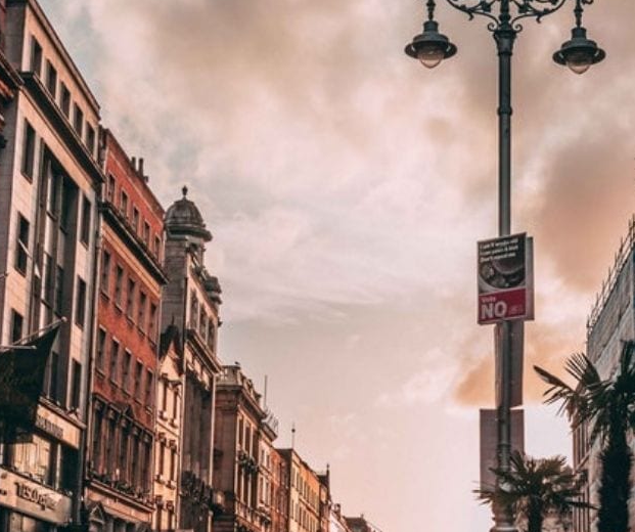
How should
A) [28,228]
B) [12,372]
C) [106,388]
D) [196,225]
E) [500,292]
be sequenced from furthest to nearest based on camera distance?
[196,225] → [106,388] → [28,228] → [12,372] → [500,292]

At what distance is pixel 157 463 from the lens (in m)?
67.8

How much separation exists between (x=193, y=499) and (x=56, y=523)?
1063 inches

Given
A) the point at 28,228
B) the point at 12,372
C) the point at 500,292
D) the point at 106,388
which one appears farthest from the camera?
the point at 106,388

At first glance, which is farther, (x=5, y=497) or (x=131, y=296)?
(x=131, y=296)

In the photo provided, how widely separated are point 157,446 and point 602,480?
4534 cm

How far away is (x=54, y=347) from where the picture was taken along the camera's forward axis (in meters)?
51.2

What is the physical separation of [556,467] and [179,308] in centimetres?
4031

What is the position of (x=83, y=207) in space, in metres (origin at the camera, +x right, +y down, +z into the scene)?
(-8.59, -2.15, 53.85)

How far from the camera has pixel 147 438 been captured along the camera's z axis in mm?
64816

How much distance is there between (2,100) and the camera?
145ft

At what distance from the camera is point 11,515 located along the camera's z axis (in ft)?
145

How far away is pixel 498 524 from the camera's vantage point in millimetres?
29117

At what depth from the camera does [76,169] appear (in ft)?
173

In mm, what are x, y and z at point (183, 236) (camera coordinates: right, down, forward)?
(-7036, -1527, 76976)

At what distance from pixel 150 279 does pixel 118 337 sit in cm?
673

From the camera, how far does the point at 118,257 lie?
6005 centimetres

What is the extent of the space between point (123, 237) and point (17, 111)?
51.0ft

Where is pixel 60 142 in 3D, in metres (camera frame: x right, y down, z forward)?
(-8.81, -4.23, 50.46)

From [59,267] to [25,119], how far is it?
23.8 ft

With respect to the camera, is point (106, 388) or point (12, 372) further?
point (106, 388)

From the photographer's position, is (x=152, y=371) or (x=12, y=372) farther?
(x=152, y=371)

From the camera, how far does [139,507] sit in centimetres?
6266
